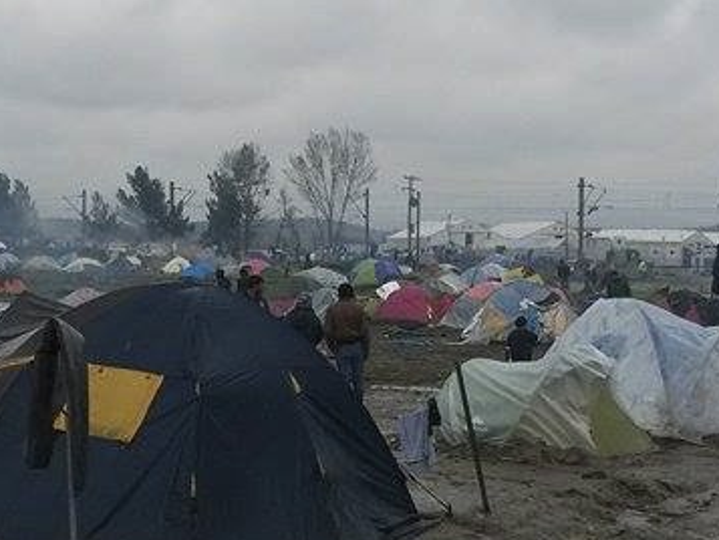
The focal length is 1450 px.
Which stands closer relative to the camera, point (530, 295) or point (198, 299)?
point (198, 299)

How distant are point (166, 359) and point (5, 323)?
14.6 ft

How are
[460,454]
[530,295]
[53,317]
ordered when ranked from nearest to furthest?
[53,317] < [460,454] < [530,295]

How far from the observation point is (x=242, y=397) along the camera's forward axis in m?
10.6

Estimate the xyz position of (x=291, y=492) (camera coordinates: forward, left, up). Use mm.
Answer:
(10705, 508, -1648)

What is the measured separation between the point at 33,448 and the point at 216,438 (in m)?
1.81

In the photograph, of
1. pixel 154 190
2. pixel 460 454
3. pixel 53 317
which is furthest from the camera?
pixel 154 190

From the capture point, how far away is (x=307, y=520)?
35.0 feet

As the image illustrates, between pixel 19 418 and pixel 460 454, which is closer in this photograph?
pixel 19 418

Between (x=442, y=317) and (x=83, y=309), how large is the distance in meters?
25.4

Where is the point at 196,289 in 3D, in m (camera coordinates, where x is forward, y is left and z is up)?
(11.54, 1.30, -0.15)

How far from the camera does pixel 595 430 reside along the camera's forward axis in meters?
16.6

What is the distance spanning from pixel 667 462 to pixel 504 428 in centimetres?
185

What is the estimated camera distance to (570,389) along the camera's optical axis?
54.5 ft

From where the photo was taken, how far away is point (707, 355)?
60.2 ft

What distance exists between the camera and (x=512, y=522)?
41.5ft

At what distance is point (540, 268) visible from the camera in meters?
67.5

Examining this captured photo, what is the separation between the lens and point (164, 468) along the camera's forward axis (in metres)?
10.4

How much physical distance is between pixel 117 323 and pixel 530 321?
19.4 m

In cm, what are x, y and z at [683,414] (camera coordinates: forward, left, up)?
(1800, -399, -178)

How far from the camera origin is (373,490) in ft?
38.4

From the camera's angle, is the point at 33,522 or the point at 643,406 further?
the point at 643,406

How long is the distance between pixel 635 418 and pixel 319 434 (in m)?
7.63
